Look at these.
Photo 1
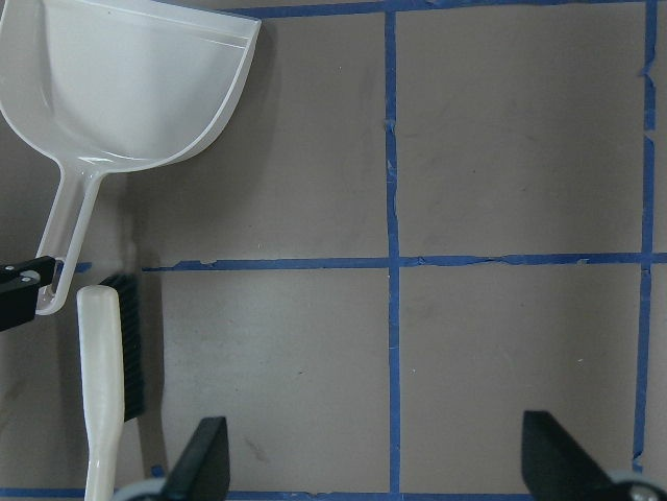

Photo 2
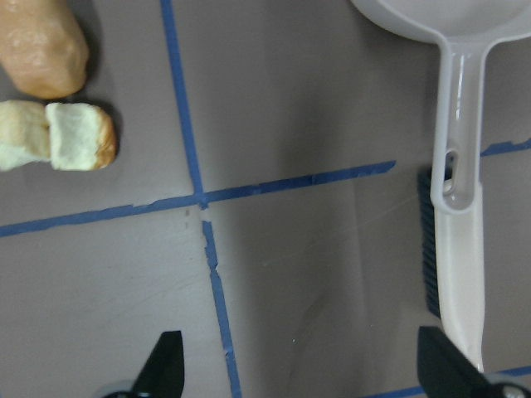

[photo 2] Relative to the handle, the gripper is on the left.
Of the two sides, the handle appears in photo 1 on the left.
